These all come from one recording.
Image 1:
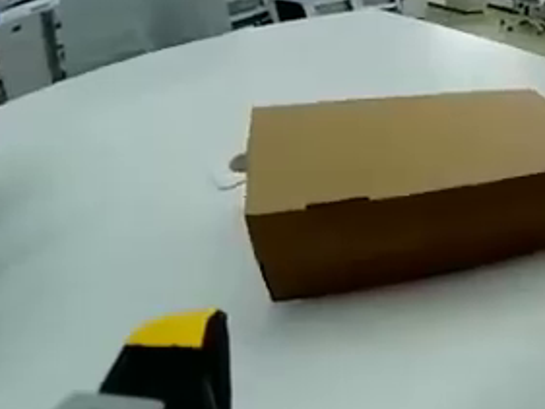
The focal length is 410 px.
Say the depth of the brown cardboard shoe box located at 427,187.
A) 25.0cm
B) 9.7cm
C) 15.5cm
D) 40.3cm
A

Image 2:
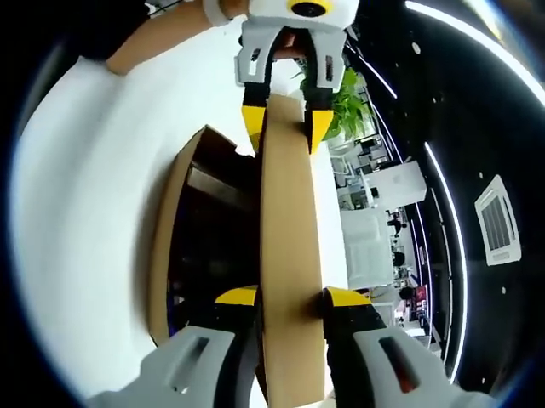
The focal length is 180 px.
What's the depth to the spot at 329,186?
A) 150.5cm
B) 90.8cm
B

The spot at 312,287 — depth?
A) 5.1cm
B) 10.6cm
B

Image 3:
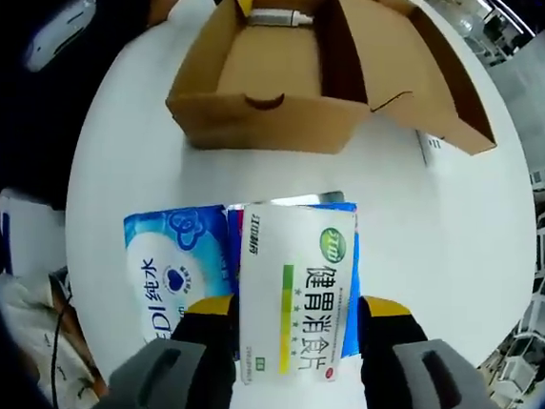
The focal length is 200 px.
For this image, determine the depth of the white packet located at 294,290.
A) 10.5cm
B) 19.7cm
A

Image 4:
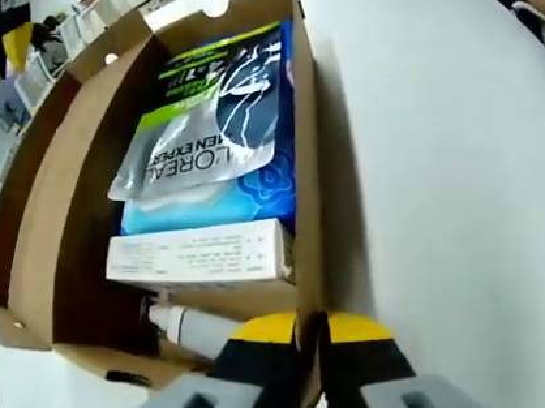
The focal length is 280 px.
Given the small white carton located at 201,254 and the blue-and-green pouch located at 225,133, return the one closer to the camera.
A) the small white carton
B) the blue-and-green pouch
A

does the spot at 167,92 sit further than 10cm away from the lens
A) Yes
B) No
A

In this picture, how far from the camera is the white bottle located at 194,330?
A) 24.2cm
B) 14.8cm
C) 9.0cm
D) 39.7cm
B

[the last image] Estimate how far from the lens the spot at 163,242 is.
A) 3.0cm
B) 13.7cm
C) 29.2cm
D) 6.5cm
B

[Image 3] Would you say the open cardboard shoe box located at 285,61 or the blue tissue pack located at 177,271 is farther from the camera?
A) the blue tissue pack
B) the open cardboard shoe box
B

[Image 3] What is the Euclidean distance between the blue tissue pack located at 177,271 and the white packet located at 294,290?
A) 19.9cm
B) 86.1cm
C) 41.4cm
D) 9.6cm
D

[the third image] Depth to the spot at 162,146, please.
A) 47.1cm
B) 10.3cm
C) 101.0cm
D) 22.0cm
D

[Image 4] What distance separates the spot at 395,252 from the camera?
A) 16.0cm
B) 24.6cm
A

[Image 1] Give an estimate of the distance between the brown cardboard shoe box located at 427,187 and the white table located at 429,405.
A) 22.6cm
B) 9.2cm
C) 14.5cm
C

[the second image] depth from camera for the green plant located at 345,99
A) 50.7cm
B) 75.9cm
A

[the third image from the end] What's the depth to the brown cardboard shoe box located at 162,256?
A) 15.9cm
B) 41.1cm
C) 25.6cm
A

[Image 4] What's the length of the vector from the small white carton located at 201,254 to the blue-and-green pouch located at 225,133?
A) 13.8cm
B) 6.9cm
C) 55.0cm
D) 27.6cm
B

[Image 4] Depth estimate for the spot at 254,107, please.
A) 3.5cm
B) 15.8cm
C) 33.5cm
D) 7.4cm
B

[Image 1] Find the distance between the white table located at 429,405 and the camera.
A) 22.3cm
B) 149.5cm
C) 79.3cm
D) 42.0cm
A

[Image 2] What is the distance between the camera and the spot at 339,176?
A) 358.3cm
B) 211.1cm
A

